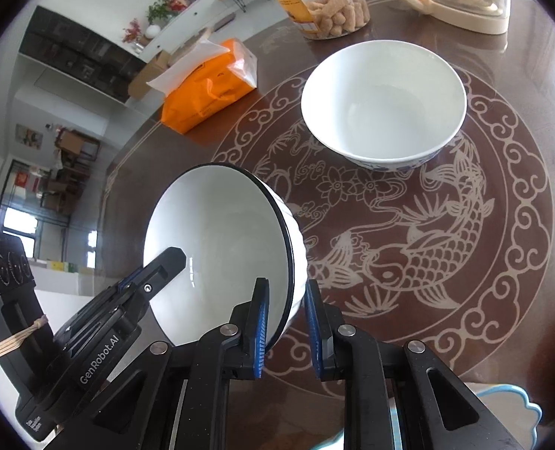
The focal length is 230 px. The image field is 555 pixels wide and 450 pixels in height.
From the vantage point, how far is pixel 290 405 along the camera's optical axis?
0.514 feet

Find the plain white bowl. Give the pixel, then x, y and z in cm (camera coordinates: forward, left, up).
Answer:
(384,103), at (14.8, -8.4, 9.6)

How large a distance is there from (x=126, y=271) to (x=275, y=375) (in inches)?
12.68

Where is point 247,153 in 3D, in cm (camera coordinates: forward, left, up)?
(24.1, 3.3, 7.8)

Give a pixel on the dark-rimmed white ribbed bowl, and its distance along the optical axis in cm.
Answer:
(226, 248), 14.2 cm

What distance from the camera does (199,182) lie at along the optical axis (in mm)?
128

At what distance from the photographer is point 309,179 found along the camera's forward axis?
0.638 feet

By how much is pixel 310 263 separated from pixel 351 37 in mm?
272

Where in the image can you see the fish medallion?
(416,248)

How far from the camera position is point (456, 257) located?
0.123 m

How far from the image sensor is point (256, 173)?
0.744ft

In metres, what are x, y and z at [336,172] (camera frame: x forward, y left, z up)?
(0.183, -0.049, 0.044)

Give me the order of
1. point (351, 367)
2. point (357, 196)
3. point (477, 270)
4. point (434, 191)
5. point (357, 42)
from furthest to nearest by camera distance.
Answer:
point (357, 42) → point (357, 196) → point (434, 191) → point (477, 270) → point (351, 367)

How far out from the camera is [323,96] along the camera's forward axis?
0.147 metres

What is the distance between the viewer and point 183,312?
13.9cm

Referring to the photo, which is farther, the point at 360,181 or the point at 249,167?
the point at 249,167

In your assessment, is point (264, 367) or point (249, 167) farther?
point (249, 167)

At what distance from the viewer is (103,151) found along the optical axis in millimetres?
2821

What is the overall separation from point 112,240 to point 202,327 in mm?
415

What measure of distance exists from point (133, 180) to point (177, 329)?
1.275ft
